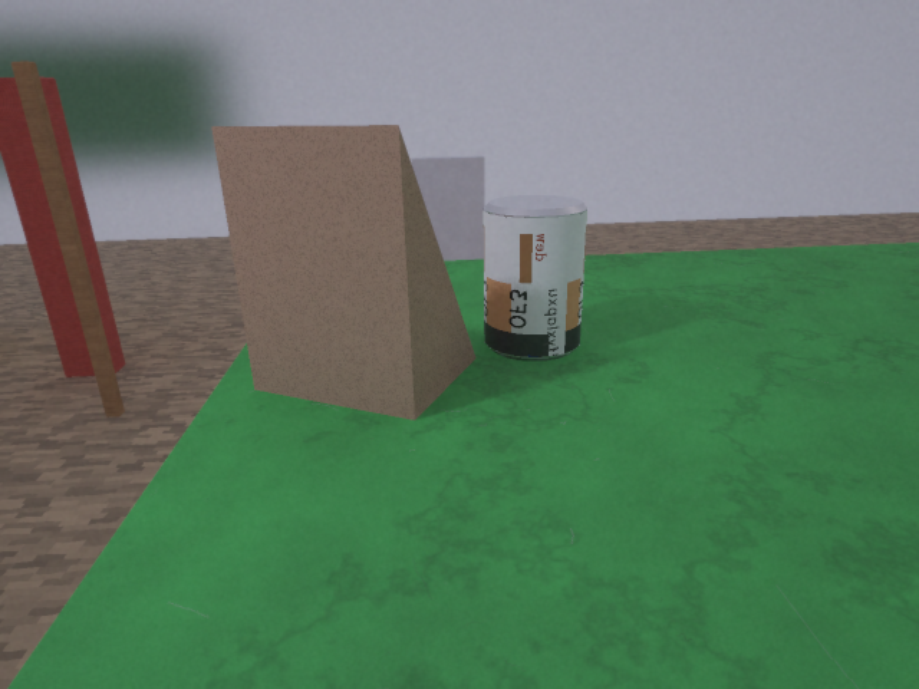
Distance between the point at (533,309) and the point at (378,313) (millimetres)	125
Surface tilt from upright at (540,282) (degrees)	0
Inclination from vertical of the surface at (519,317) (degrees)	0
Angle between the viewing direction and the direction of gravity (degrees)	68
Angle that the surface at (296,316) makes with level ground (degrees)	90
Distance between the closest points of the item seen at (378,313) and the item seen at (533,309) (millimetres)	14
